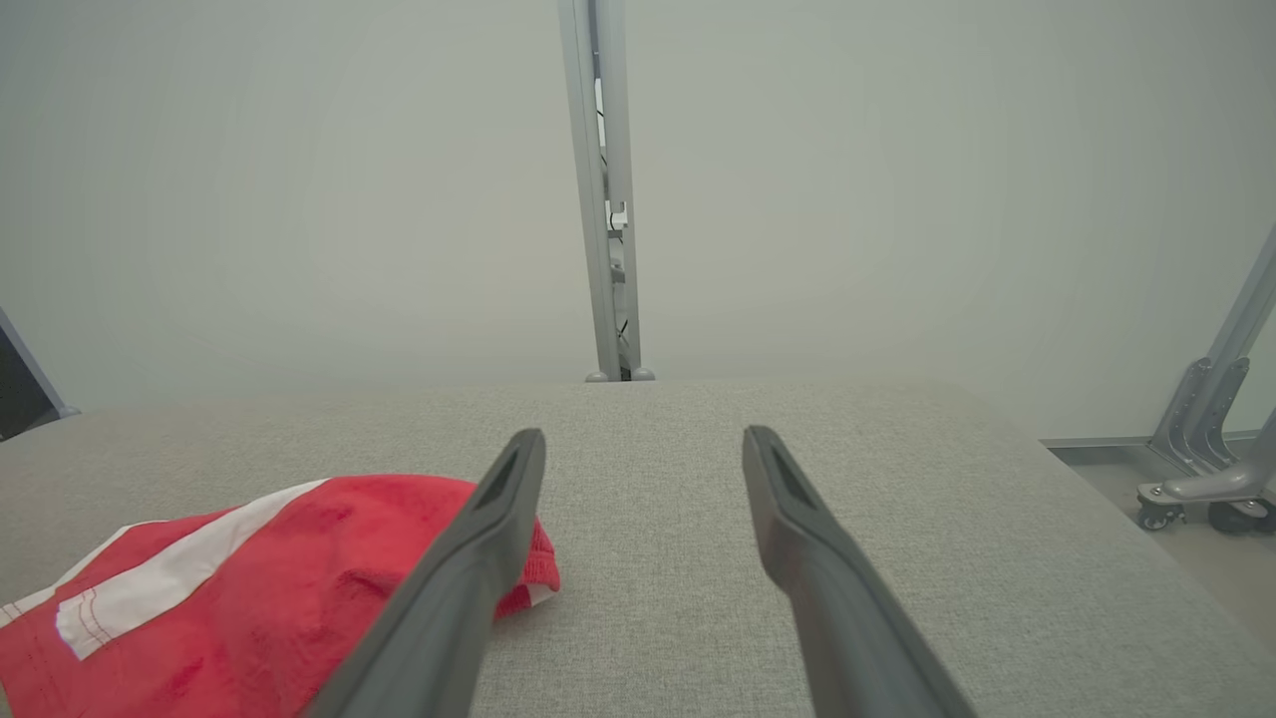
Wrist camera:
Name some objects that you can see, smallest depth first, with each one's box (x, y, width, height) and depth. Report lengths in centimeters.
red and white cloth: [0, 475, 559, 243], 21.9 cm
gray metal stand: [558, 0, 97, 383], 60.8 cm

